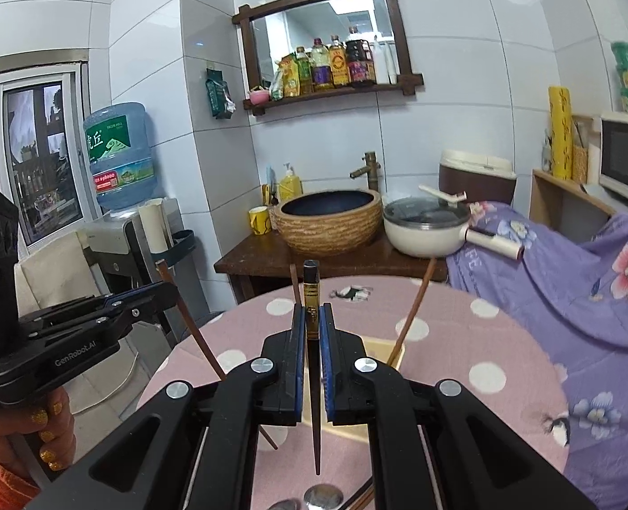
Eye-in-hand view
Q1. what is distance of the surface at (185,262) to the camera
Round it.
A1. Close to 105 cm.

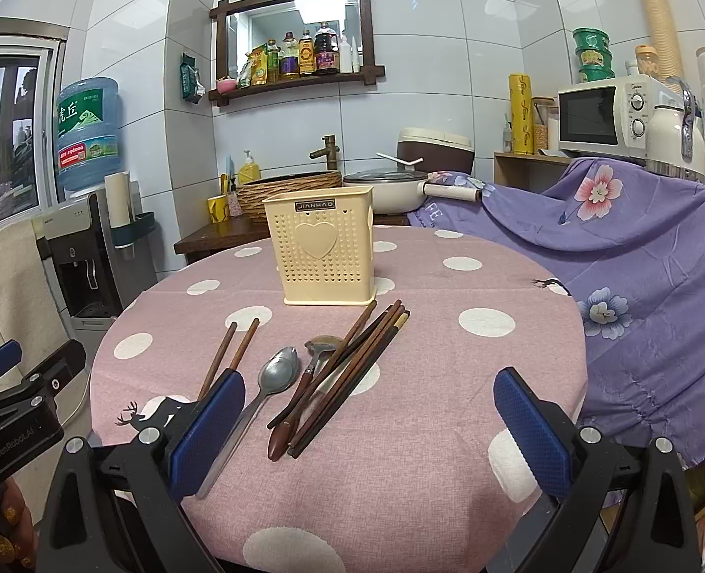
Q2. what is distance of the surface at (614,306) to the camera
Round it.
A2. Close to 44 cm.

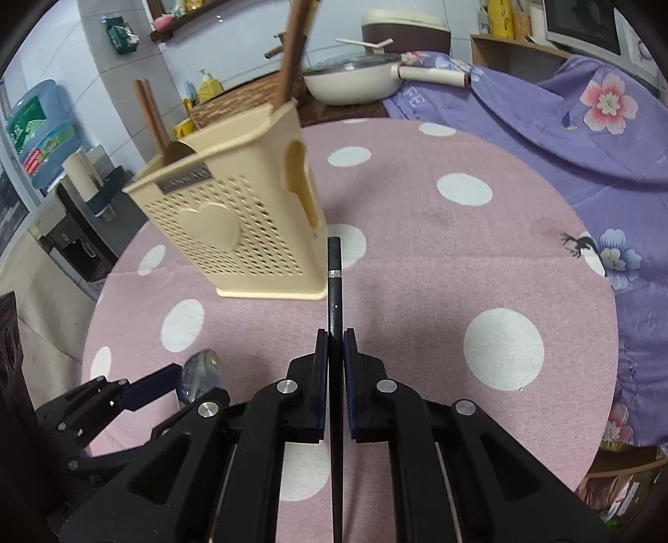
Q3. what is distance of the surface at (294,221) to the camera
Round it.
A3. Close to 17 cm.

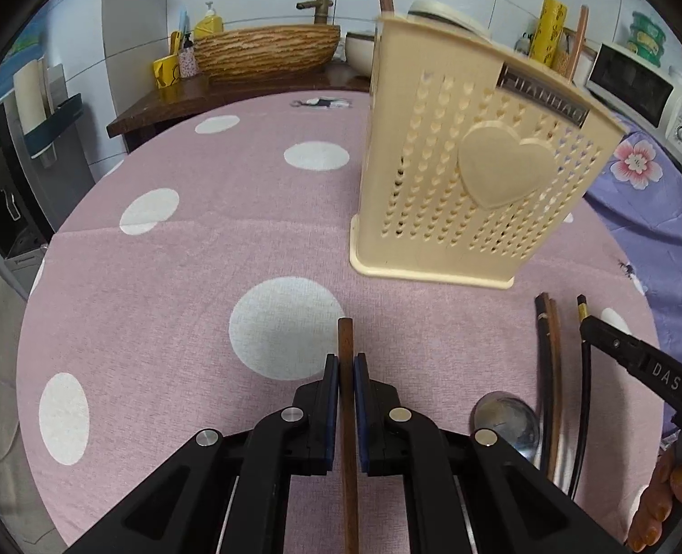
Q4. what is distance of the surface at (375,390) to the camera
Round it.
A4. Close to 9 cm.

